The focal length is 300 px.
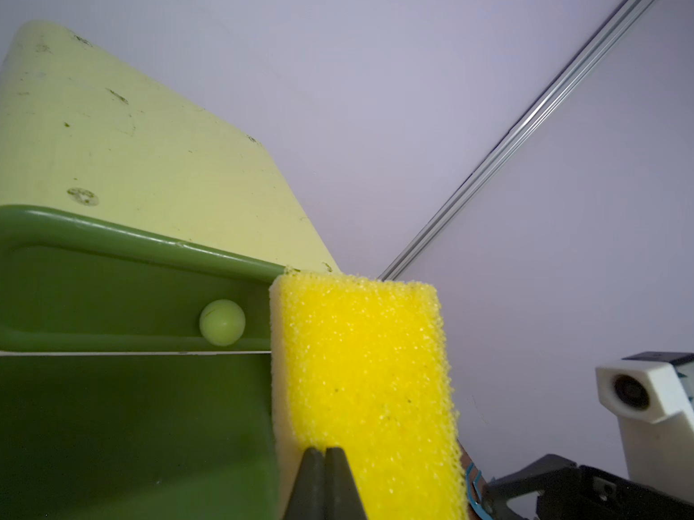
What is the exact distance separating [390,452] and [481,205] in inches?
28.77

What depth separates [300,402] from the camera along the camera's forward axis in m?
0.088

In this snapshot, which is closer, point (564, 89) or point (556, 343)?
point (556, 343)

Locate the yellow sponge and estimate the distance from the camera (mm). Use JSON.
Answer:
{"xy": [364, 376], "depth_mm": 101}

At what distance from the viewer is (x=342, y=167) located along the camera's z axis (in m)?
0.552

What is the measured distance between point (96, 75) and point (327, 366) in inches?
9.40

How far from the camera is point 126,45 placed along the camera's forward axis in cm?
30.2

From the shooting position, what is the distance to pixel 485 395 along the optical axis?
2.183 feet

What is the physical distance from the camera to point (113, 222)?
106mm

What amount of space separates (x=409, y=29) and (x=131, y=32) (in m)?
0.358

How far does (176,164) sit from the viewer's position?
17.4 cm

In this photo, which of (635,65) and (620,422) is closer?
(620,422)

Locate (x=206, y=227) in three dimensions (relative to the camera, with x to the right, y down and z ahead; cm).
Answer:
(-7.1, -1.5, 14.4)

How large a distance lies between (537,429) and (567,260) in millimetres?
309

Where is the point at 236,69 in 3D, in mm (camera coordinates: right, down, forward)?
(-137, -218, 368)

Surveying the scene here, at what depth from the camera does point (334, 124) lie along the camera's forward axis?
1.603 feet

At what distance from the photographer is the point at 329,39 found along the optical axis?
407mm

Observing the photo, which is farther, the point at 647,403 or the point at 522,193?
the point at 522,193
